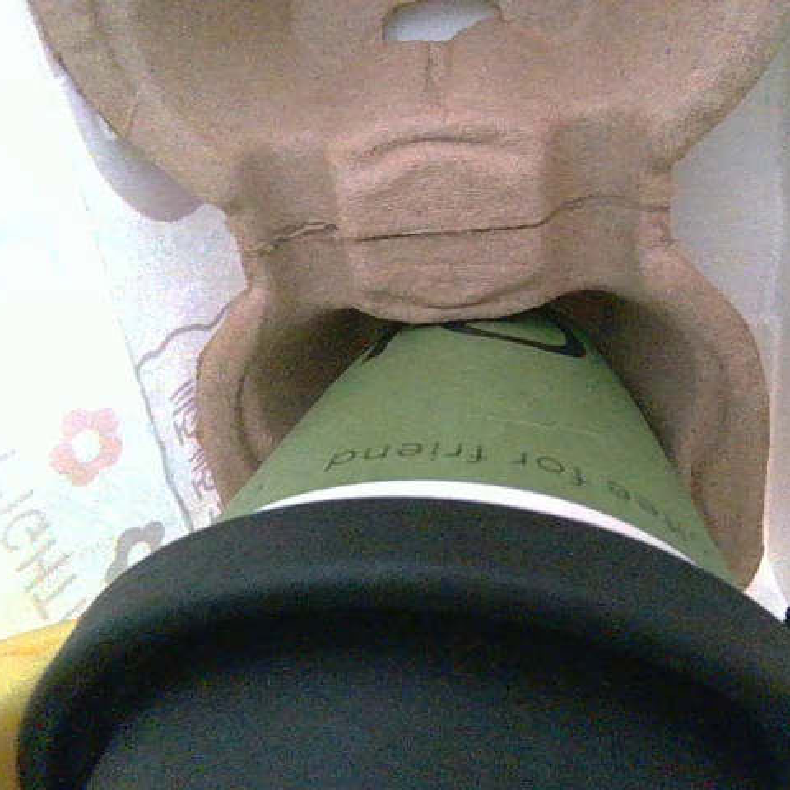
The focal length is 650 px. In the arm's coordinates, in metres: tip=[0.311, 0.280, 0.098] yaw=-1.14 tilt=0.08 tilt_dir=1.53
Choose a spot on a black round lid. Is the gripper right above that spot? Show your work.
Black round lid: at (357, 642)
Where the gripper would land: (482, 405)
Gap right in the image ≈ -0.007 m
Gap up in the image ≈ 0.028 m, after correcting for the viewing angle (in raw pixels, the point is below the landing spot)
Image right, in the arm's axes = (cos(yaw), sin(yaw)) = (cos(-1.14), sin(-1.14)) = (0.418, -0.909)
Image up, in the arm's axes = (-sin(yaw), cos(yaw)) = (0.909, 0.418)
Move = gap right · image right + gap up · image up = -0.007 · (0.418, -0.909) + 0.028 · (0.909, 0.418) = (0.023, 0.018) m
Target = tip + move = (0.311, 0.280) + (0.023, 0.018) = (0.334, 0.298) m
Distance to move = √(0.023² + 0.018²) = 0.029 m
Lined up (within 0.02 m)? 0.029 ≥ 0.02, so no
